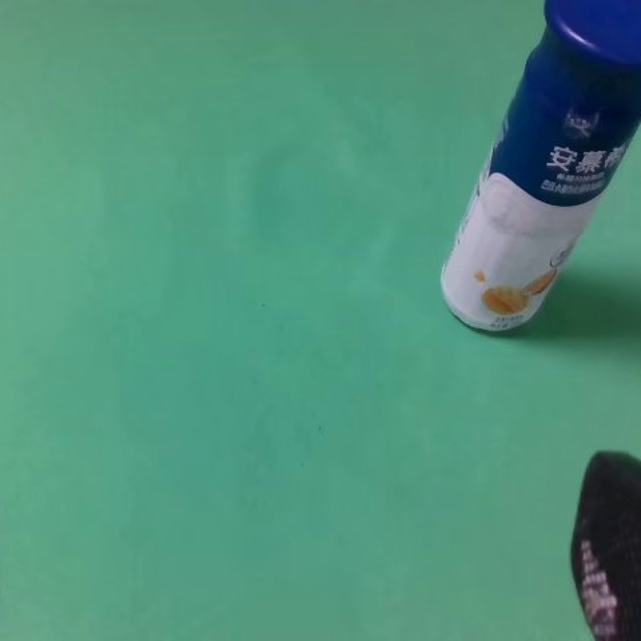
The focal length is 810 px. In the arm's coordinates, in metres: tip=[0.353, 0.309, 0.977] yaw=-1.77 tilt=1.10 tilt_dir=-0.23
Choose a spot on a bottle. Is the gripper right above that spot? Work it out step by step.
Bottle: at (545, 174)
Going straight down, the gripper lands: below the picture
Offset right in the picture ≈ 0.105 m
Offset up in the picture ≈ 0.166 m
Picture right, in the arm's axes = (cos(yaw), sin(yaw)) = (cos(-1.77), sin(-1.77)) = (-0.198, -0.980)
Picture up, in the arm's axes = (-sin(yaw), cos(yaw)) = (0.980, -0.198)
Move = offset right · picture right + offset up · picture up = 0.105 · (-0.198, -0.980) + 0.166 · (0.980, -0.198) = (0.142, -0.136) m
Goal = tip + move = (0.353, 0.309) + (0.142, -0.136) = (0.495, 0.173) m
Length of the move = √(0.142² + (-0.136)²) = 0.197 m
Lined up (within 0.02 m)? 0.197 ≥ 0.02, so no
